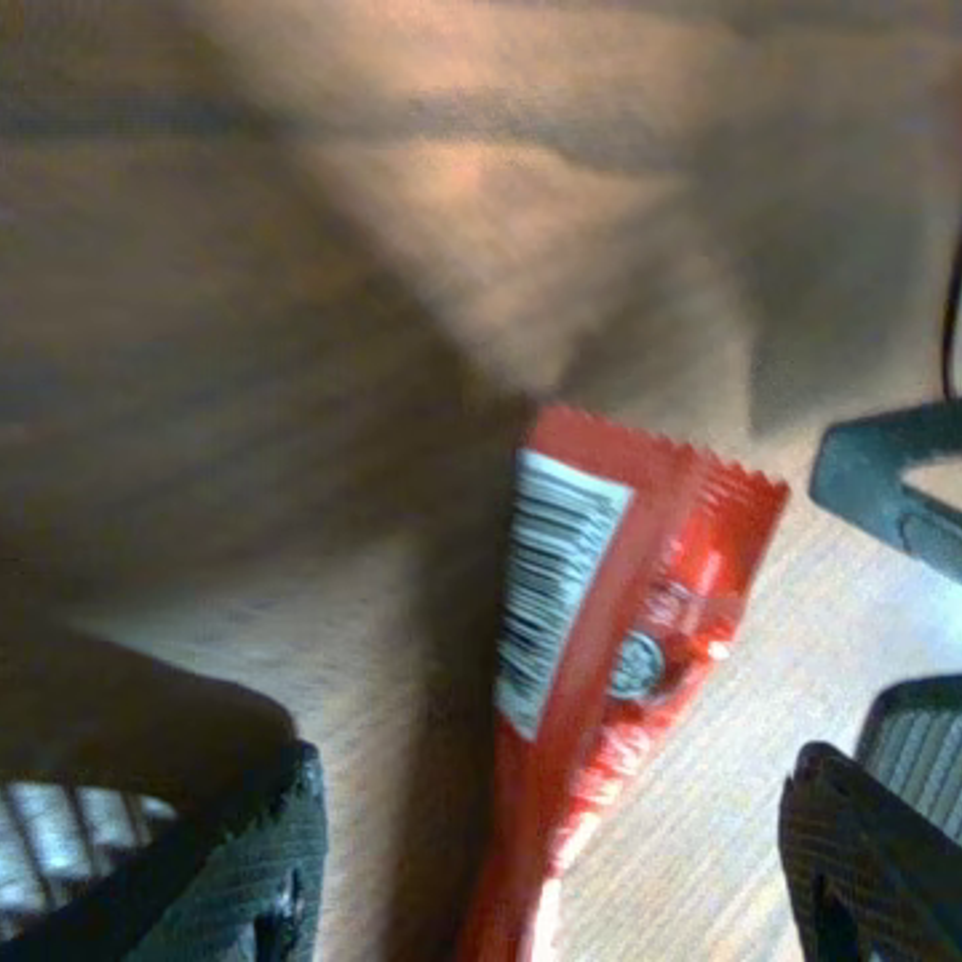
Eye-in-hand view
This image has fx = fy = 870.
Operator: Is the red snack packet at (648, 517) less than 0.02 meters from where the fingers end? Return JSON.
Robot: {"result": false}
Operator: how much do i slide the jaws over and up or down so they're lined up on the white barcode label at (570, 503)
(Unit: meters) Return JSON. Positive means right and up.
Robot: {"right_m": 0.004, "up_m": 0.023}
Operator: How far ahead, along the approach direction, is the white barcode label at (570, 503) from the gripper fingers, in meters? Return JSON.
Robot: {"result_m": 0.024}
